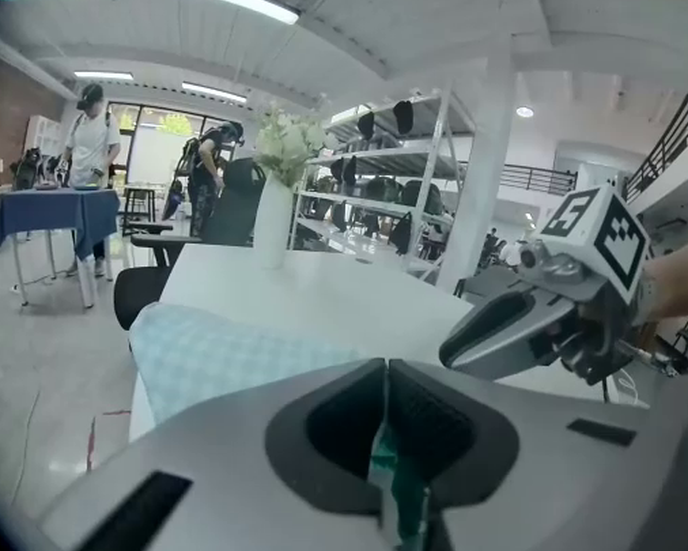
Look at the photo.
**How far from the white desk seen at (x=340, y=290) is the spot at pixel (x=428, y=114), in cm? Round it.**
170 centimetres.

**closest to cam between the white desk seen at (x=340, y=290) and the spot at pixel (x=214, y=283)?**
The spot at pixel (x=214, y=283).

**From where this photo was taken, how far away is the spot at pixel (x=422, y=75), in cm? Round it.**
160 centimetres.

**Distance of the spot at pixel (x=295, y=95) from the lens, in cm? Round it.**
303 centimetres.

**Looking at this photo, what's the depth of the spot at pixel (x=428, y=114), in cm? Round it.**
127 centimetres.

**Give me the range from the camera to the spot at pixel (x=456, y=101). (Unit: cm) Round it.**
102 centimetres.

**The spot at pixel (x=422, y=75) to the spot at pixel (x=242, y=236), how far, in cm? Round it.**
254 centimetres.

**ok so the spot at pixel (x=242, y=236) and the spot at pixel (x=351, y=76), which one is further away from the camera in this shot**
The spot at pixel (x=351, y=76).

